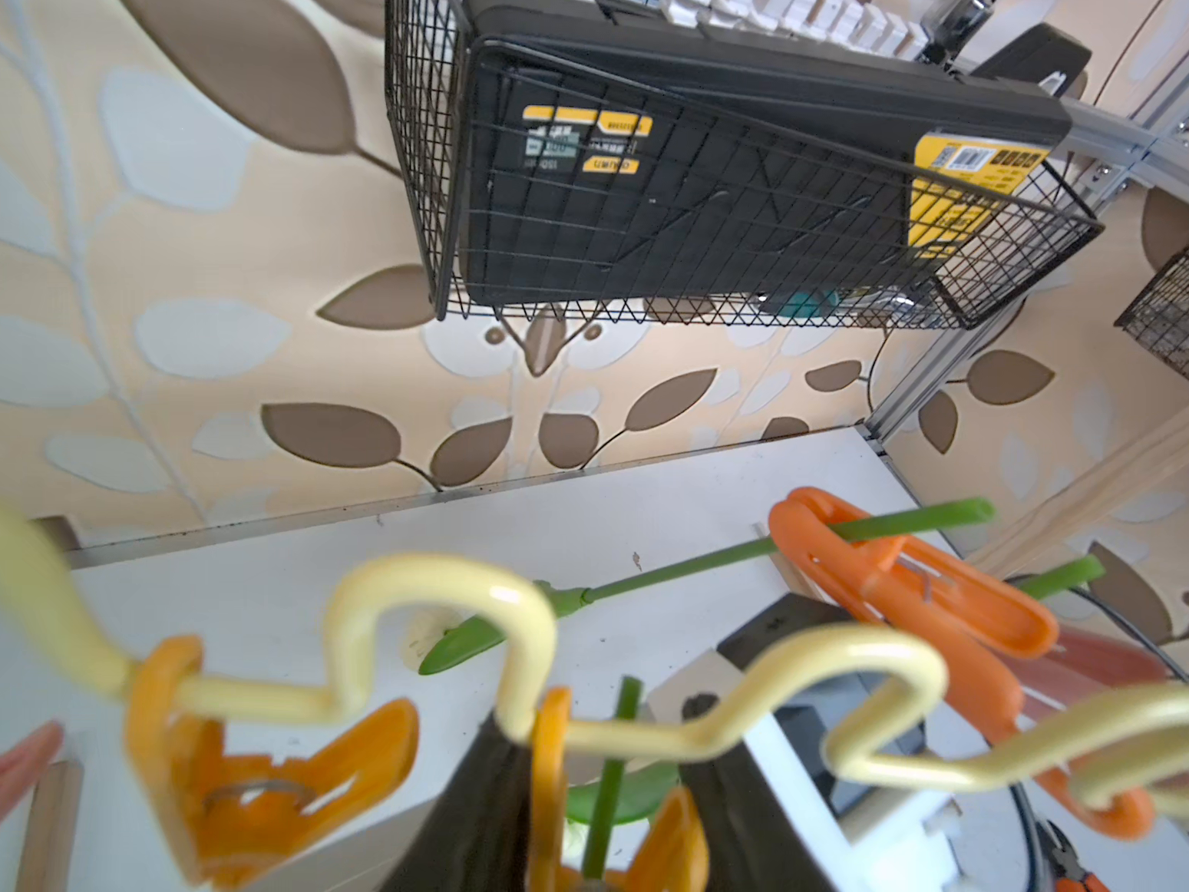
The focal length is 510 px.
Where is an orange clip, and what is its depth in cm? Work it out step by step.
Position in the image: (189, 791)
Endpoints: (125, 739), (364, 811)
Size in the image = √((364 − 125)² + (811 − 739)²) = 250 px
Physical size ≈ 3.8 cm
Distance = focal length × physical size / size in the image = 510 × 3.8 / 250 = 7.8 cm
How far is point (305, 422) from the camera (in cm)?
40.5
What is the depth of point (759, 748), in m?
0.11
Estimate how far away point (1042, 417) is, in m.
0.65
